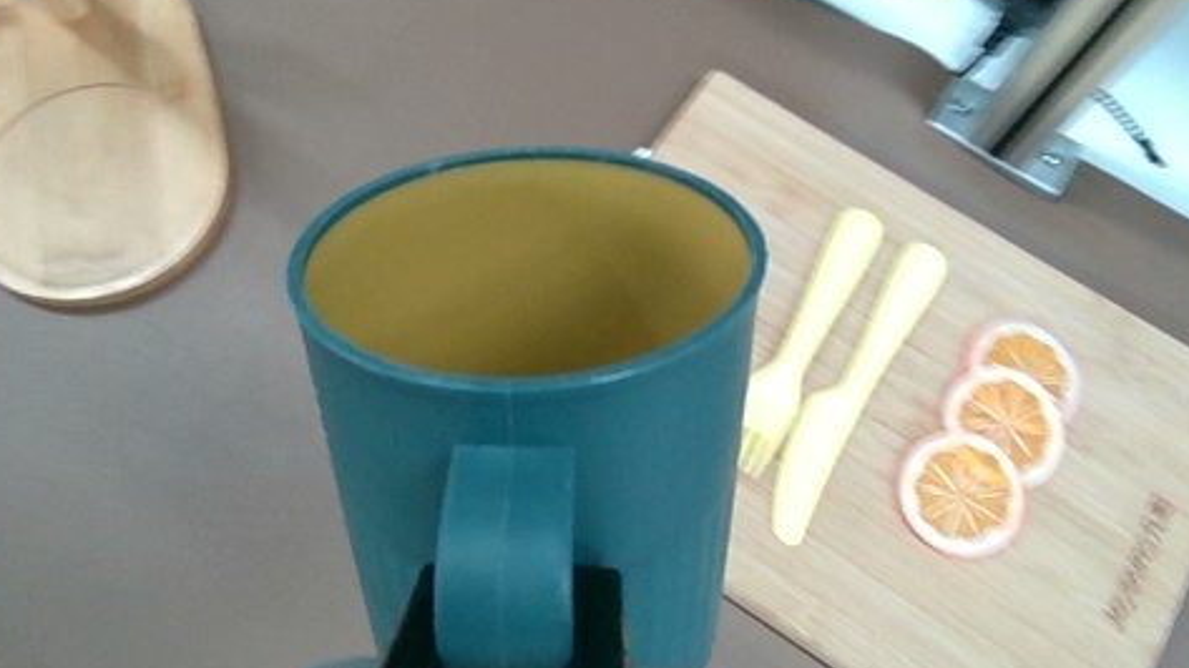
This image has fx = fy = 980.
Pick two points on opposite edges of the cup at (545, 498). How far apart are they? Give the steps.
Real size ≈ 6.6 cm
Endpoints: (354, 545), (735, 453)
Size in the image = √((735 - 354)² + (545 - 453)²) = 392 px
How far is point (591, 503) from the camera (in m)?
0.14
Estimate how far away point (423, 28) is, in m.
0.56
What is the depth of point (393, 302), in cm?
18.5
